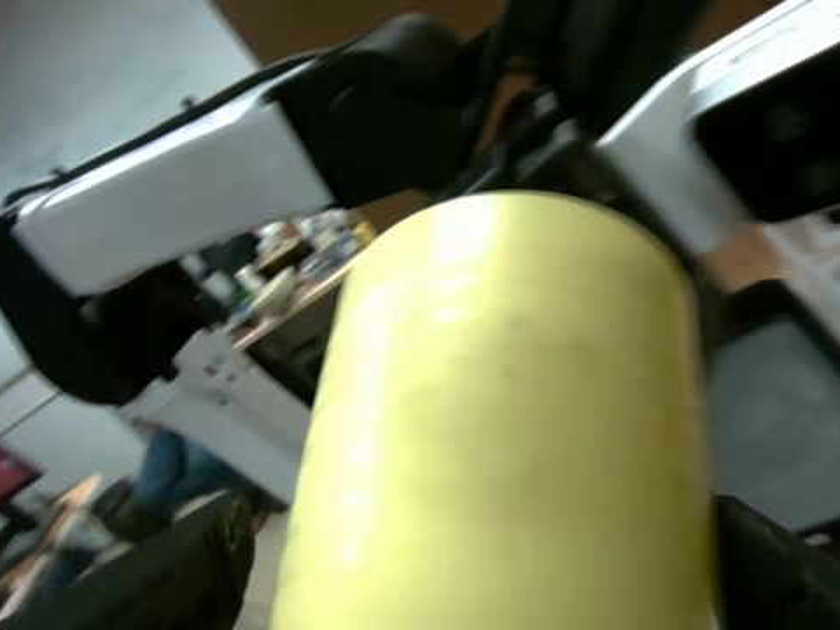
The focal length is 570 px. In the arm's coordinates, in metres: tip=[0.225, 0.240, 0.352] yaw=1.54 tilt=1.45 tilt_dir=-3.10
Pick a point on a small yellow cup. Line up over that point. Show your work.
Small yellow cup: at (501, 403)
Going straight down, the gripper lands at: (476, 521)
Error right in the picture: about 0.016 m
Error up in the picture: about 0.000 m
Picture right, in the arm's axes = (cos(yaw), sin(yaw)) = (cos(1.54), sin(1.54)) = (0.031, 1.000)
Picture up, in the arm's axes = (-sin(yaw), cos(yaw)) = (-1.000, 0.031)
Move = error right * picture right + error up * picture up = 0.016 * (0.031, 1.000) + 0.000 * (-1.000, 0.031) = (0.000, 0.016) m
Target = tip + move = (0.225, 0.240) + (0.000, 0.016) = (0.225, 0.256) m
Distance to move = sqrt(0.000^2 + 0.016^2) = 0.016 m
Lined up before moving (within 0.02 m)? 0.016 < 0.02, so yes
